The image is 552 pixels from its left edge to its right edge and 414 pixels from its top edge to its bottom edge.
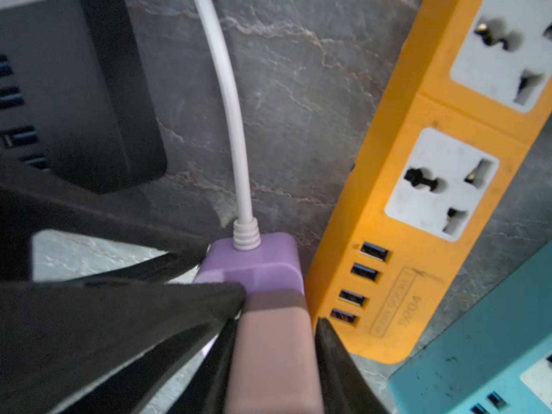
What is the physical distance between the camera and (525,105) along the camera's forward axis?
8.2 cm

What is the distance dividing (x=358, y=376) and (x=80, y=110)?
0.12m

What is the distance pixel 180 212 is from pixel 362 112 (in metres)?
0.10

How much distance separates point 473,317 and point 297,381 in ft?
0.43

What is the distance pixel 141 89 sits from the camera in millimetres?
102

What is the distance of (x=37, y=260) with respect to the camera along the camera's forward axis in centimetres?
13.0

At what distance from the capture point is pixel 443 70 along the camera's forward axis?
0.08 meters

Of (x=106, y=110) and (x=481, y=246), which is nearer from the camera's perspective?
(x=106, y=110)

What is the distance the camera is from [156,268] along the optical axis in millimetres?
103

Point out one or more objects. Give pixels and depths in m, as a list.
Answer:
- black strip [60, 89]: 0.080 m
- orange strip [426, 215]: 0.092 m
- pinkish-brown plug [275, 373]: 0.066 m
- light-blue strip [515, 340]: 0.115 m

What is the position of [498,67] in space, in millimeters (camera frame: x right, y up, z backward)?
(77, 45, -79)

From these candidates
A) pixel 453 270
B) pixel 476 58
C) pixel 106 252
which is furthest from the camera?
pixel 106 252

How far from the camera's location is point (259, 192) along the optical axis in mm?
121

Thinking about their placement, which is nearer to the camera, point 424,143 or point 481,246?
point 424,143

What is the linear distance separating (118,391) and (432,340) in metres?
0.16

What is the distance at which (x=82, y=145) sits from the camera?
0.277 feet

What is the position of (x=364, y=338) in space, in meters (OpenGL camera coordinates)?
(0.040, -0.055, -0.107)

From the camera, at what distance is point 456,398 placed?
12.0 cm
